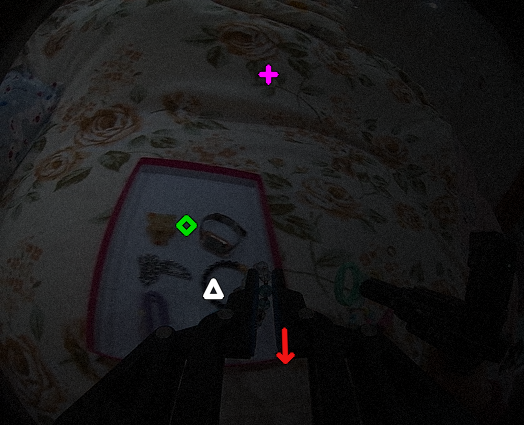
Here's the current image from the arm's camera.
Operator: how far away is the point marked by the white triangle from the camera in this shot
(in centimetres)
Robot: about 21.8 centimetres
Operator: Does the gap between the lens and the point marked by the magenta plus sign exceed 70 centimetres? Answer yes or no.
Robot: no
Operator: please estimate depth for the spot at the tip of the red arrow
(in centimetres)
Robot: about 18.5 centimetres
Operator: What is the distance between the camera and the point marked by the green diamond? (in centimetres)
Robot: about 26.0 centimetres
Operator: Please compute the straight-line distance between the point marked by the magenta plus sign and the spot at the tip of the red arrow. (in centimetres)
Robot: about 57.8 centimetres
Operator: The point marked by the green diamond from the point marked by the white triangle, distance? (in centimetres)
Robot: about 9.7 centimetres
